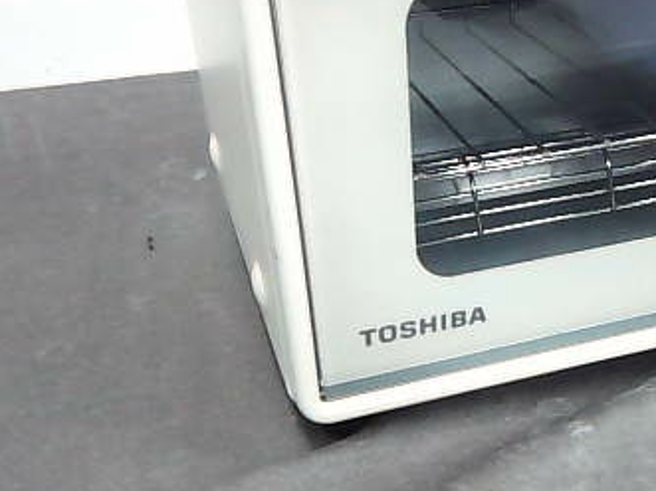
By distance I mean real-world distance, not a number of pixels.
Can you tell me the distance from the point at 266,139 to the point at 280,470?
12.2cm

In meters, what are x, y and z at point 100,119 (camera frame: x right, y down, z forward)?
(-0.147, -0.081, 0.616)

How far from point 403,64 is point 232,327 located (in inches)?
7.02

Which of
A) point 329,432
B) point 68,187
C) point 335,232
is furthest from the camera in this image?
point 68,187

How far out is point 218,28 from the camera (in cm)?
28.0

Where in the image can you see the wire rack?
[627,161]

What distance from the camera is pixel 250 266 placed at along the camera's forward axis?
350mm

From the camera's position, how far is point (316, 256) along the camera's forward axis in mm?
258

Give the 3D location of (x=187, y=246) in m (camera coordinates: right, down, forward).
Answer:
(-0.068, 0.001, 0.450)

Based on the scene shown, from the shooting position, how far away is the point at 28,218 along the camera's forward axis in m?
0.492

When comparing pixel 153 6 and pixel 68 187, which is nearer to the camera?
pixel 68 187

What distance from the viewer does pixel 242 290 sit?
0.409 m

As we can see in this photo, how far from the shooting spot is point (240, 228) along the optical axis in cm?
37.7

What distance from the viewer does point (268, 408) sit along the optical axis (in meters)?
0.333

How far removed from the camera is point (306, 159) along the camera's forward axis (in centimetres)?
24.3

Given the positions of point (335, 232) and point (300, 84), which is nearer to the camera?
point (300, 84)

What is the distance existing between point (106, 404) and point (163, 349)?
37mm

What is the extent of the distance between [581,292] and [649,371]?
0.186 feet
